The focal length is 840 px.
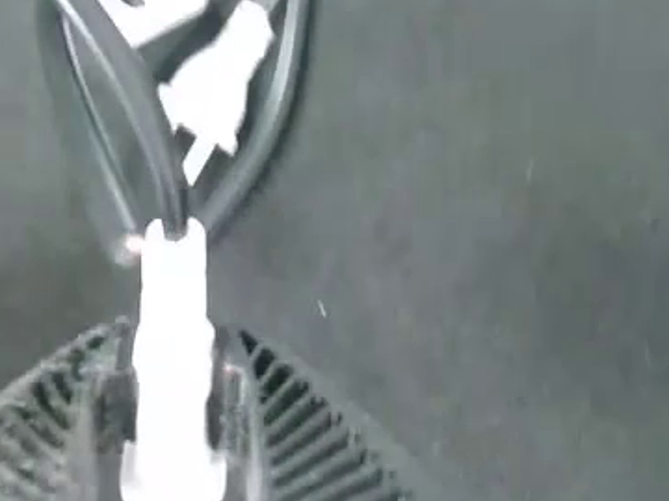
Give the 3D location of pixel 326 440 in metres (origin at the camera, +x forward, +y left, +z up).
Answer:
(0.105, 0.001, -0.023)

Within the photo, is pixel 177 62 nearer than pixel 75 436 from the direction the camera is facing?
No

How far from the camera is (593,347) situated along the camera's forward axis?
9.74 inches

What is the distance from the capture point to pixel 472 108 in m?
0.249

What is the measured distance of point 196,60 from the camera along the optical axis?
0.803ft

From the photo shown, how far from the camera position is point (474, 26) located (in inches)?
9.79

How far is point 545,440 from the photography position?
9.72 inches

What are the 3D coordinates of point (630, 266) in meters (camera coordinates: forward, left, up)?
(0.248, -0.081, -0.004)

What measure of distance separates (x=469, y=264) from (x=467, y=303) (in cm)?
1.1

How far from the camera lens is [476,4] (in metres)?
0.249

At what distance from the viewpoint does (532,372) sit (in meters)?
0.247

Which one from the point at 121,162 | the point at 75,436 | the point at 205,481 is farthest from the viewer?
the point at 121,162

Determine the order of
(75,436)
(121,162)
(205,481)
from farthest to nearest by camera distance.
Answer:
(121,162) → (205,481) → (75,436)

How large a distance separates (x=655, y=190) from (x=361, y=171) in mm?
80

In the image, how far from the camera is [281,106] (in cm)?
24.9

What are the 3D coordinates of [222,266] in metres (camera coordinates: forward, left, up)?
(0.249, 0.033, -0.005)

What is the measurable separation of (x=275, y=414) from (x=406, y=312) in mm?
138

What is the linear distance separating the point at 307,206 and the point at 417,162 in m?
0.034

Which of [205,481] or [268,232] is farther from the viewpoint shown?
[268,232]

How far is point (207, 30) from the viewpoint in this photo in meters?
0.249

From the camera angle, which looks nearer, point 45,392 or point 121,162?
point 45,392

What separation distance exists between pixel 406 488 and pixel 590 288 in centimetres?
16.3

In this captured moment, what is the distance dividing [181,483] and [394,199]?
0.459 ft
